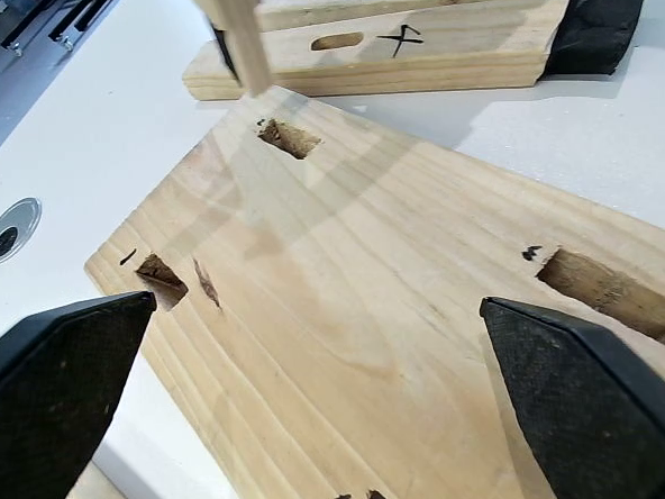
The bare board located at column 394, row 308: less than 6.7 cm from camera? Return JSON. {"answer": false}
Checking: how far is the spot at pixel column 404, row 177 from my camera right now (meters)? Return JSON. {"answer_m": 0.141}
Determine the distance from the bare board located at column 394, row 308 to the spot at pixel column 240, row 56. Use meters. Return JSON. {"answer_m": 0.114}
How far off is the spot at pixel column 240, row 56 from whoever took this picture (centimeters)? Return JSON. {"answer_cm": 13.9}
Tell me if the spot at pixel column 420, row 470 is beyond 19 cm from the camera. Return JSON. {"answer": false}
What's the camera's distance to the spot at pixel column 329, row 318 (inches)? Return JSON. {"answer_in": 4.8}
